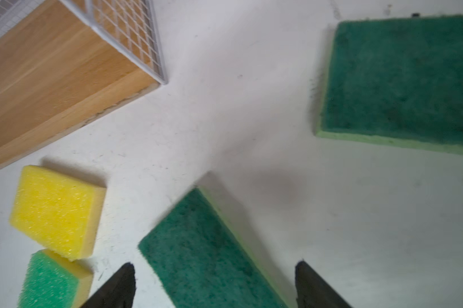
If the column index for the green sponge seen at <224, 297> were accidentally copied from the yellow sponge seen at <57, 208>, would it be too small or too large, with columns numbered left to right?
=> Too small.
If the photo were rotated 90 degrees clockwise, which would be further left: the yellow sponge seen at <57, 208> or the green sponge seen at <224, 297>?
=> The green sponge.
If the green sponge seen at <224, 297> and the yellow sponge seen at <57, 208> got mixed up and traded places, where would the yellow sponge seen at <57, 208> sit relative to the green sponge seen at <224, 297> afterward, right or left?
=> Right.
